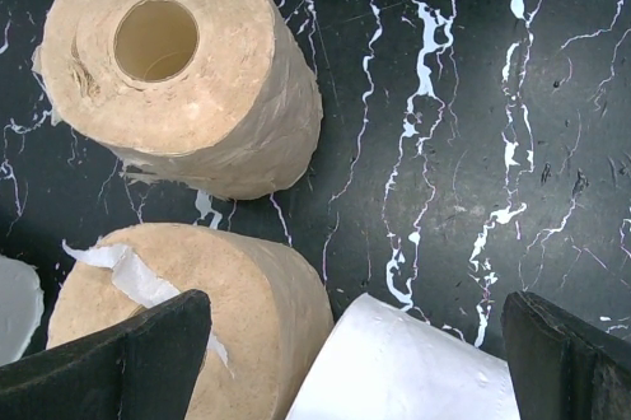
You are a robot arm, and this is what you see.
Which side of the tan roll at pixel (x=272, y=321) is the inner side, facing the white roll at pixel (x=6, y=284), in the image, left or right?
Left
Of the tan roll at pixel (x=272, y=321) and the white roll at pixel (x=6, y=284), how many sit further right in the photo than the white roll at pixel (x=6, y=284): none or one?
One
